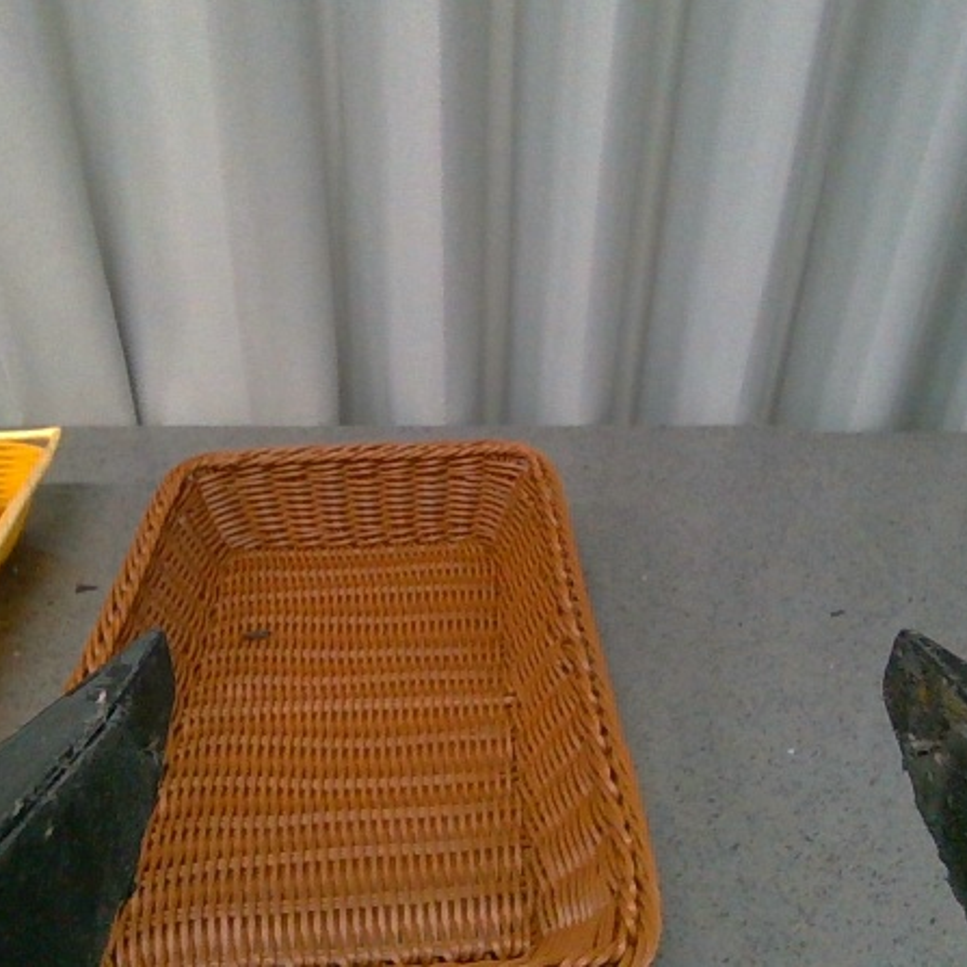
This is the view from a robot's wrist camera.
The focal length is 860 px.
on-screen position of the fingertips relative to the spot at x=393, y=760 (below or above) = above
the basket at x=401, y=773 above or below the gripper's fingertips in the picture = below
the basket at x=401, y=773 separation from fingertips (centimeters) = 33.1
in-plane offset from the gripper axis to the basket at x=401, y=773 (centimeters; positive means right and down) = (-2.8, 26.2)
